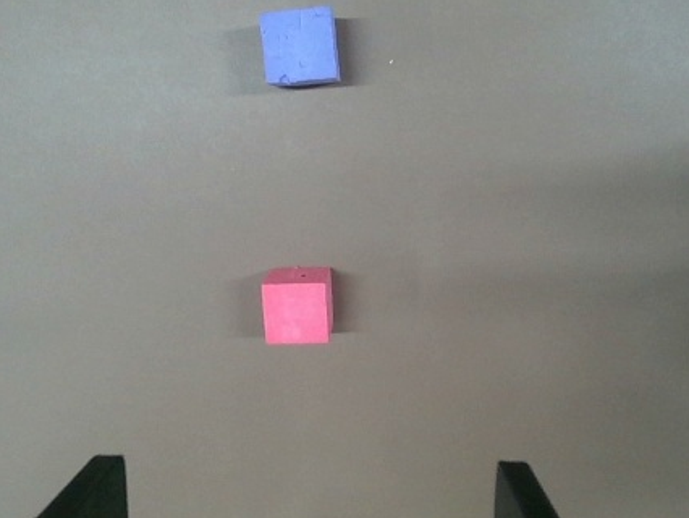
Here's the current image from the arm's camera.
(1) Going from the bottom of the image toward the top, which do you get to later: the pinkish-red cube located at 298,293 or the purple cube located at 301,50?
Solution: the purple cube
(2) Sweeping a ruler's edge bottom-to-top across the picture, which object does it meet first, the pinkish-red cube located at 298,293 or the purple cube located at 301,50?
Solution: the pinkish-red cube
